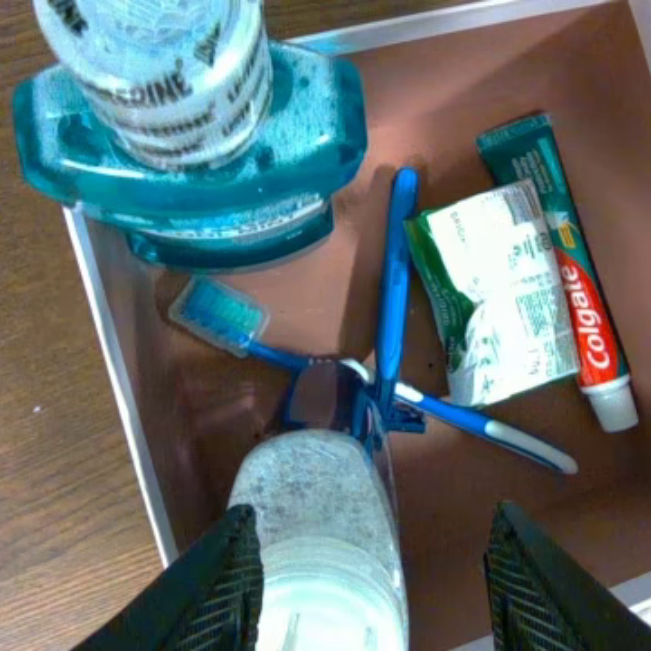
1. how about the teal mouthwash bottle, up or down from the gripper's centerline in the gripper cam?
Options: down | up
up
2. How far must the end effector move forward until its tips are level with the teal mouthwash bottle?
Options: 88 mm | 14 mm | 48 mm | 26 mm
26 mm
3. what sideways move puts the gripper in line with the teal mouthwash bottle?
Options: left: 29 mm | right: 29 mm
left: 29 mm
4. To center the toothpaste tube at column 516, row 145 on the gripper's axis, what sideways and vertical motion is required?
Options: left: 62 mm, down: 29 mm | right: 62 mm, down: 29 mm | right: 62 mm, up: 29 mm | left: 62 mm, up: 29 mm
right: 62 mm, up: 29 mm
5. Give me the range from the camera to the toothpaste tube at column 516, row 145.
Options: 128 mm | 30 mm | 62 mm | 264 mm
264 mm
